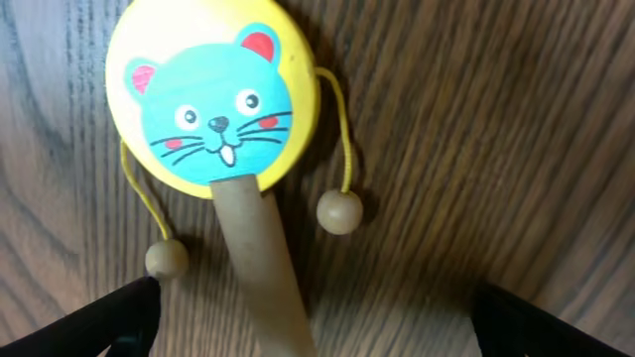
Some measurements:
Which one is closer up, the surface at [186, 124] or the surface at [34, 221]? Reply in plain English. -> Comparing how far the surface at [186, 124] and the surface at [34, 221] are from the camera, the nearer is the surface at [186, 124].
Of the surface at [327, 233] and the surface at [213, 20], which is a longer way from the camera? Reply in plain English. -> Ranking the surface at [327, 233] and the surface at [213, 20] by depth, the farther comes out as the surface at [327, 233].
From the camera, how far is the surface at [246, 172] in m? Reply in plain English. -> The surface at [246, 172] has a depth from the camera of 0.076 meters.
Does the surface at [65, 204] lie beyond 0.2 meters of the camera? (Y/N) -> N
